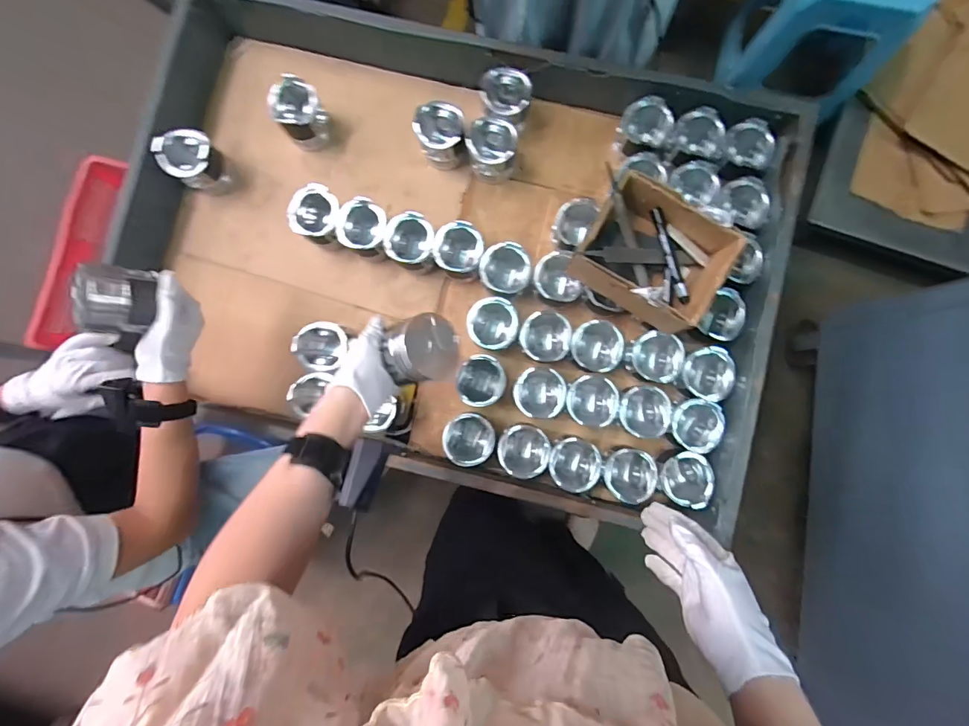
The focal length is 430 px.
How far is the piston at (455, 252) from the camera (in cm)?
73.8
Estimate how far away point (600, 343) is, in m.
0.69
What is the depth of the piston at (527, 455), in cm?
71.4
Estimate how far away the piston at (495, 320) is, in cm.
72.7
